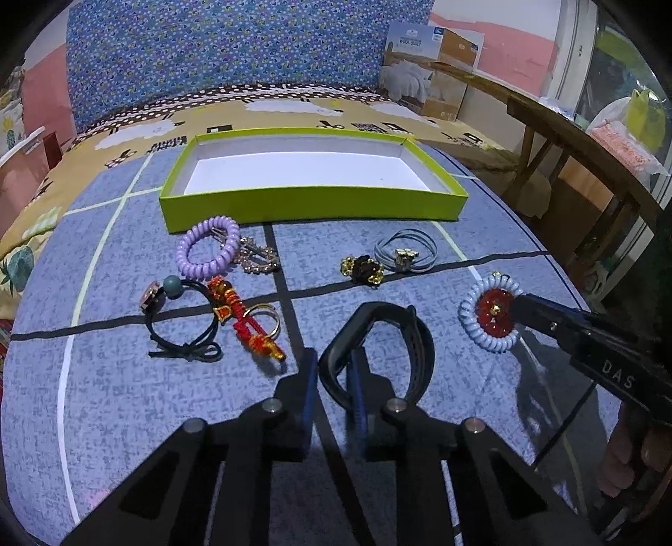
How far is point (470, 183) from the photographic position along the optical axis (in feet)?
1.07

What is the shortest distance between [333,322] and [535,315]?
0.431 feet

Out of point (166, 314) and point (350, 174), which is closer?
point (166, 314)

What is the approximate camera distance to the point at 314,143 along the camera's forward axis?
28.9cm

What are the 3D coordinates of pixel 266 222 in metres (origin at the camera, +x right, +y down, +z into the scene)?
(-0.053, -0.052, 0.196)

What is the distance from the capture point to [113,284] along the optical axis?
0.14 meters

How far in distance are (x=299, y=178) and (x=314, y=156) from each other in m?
0.07

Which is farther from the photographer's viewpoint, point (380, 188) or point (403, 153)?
point (403, 153)

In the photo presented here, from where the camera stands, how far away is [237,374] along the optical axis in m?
0.12

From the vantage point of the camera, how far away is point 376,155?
318mm

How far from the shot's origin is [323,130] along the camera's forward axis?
0.917 ft

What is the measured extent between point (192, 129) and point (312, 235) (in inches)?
24.65

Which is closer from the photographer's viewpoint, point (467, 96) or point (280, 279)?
point (280, 279)

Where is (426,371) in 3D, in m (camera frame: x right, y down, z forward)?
(0.050, 0.044, 0.127)

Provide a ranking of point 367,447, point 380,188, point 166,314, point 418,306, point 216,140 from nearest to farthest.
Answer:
point 367,447
point 166,314
point 418,306
point 380,188
point 216,140

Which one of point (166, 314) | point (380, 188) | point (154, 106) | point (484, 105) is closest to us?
point (166, 314)

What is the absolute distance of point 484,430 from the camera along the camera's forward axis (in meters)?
0.06

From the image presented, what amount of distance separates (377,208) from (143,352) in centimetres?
20.2

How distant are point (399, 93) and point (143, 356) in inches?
58.39

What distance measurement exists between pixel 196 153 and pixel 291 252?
20.2 centimetres

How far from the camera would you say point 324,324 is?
0.15 meters

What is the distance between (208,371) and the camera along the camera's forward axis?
116 millimetres

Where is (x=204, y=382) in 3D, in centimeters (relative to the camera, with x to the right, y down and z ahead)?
(-6.4, 4.7, 11.2)
